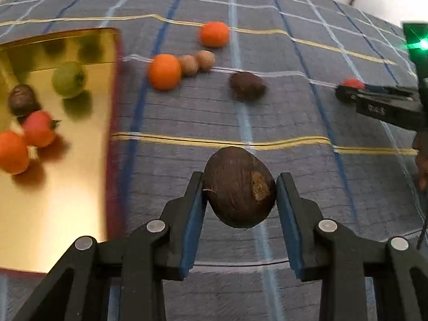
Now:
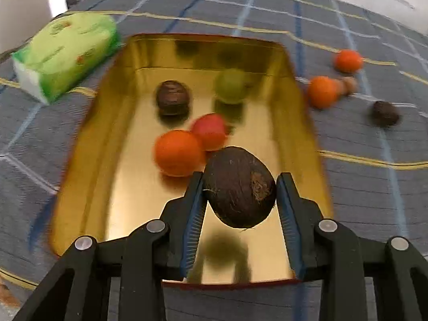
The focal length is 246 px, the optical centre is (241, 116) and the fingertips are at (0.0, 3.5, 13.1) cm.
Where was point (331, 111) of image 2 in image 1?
[180, 91]
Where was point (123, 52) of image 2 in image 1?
out of view
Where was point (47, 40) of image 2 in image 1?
out of view
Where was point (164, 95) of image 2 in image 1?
[12, 99]
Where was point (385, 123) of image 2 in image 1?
[245, 96]
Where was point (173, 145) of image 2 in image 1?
out of view
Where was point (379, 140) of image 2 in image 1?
[238, 117]
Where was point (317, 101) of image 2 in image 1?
[158, 81]
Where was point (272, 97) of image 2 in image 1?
[109, 85]
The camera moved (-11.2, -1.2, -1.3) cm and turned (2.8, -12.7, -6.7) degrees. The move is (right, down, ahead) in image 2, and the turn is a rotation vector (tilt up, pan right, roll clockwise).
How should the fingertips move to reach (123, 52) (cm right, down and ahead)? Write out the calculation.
Same point in image 1: out of view, so can't triangulate
Estimated depth: about 22.5 cm
Right of the camera: about -12.2 cm
Down from the camera: about -6.5 cm
From the fingertips = (right, down, depth) - fingertips = (-12.2, -6.5, 22.5) - (0.0, 3.5, 13.1) = (-12.2, -10.0, 9.4) cm
Would closing now pinch that exact spot? no
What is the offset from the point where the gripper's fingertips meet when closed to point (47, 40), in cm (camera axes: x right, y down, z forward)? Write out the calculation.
Same point in image 1: out of view, so can't triangulate
Estimated depth: about 20.5 cm
Right of the camera: about -22.2 cm
Down from the camera: about -8.7 cm
From the fingertips = (right, down, depth) - fingertips = (-22.2, -8.7, 20.5) - (0.0, 3.5, 13.1) = (-22.2, -12.2, 7.4) cm
Would closing now pinch that exact spot? no
